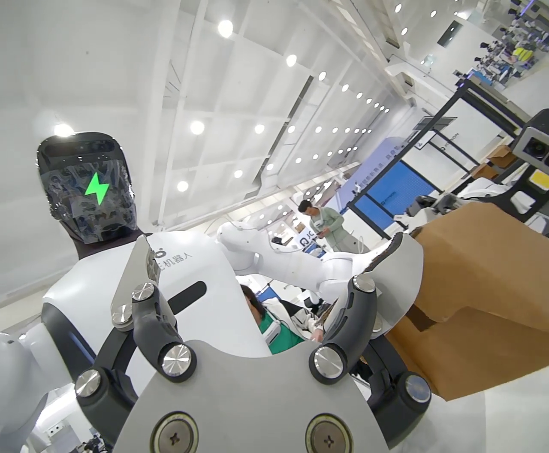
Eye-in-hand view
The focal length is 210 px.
Q1. Judging by depth only, is pixel x=259, y=158 nearer to the viewer than pixel x=389, y=111? Reply YES or NO.
A1. YES.

Q2. Judging by depth only, is pixel x=100, y=325 nearer to the viewer than pixel x=226, y=412? Reply YES or NO.
A2. NO.

Q3. Judging by depth only, is pixel x=58, y=414 nearer to the viewer than pixel x=450, y=78? Reply YES or NO.
A3. YES.

